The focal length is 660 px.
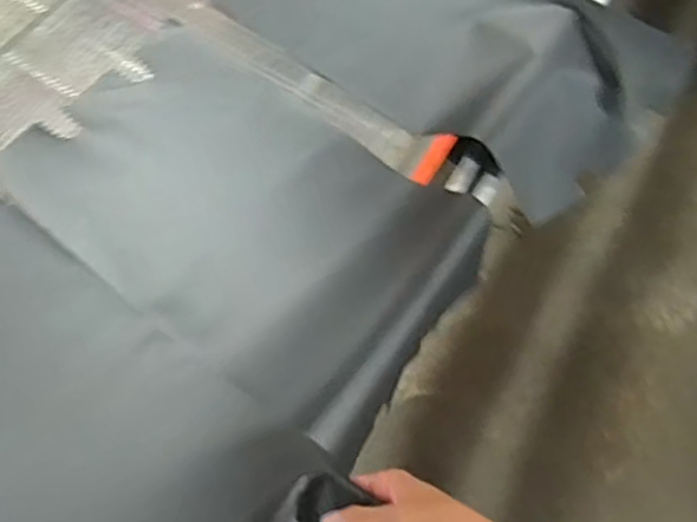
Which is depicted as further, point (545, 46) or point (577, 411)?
point (577, 411)

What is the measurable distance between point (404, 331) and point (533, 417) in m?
0.975

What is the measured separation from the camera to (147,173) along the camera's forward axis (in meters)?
0.806

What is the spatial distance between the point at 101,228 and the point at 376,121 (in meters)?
0.384

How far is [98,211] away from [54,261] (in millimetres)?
78

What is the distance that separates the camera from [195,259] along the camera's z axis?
0.779 metres

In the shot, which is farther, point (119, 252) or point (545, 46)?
point (545, 46)

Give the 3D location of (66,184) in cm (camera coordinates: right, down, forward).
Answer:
(-34.4, -9.3, 77.0)

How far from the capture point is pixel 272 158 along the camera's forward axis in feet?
2.752

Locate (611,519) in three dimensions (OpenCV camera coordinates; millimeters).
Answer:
(574, 566, 1559)

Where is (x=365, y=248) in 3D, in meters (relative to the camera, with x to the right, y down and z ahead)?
(0.017, -0.015, 0.750)

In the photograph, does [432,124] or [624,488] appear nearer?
[432,124]

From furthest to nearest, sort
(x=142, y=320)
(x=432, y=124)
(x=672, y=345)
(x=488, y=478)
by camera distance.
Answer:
(x=672, y=345)
(x=488, y=478)
(x=432, y=124)
(x=142, y=320)

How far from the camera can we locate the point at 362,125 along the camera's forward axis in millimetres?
883

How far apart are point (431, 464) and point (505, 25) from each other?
3.134 ft

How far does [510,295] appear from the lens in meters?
1.636

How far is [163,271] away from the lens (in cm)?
76.4

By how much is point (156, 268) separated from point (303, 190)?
8.12 inches

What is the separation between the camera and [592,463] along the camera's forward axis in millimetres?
1608

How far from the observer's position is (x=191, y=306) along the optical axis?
738 millimetres

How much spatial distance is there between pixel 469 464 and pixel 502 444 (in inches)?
3.65

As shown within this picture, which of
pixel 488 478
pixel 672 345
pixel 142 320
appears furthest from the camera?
pixel 672 345

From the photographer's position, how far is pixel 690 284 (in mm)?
1796
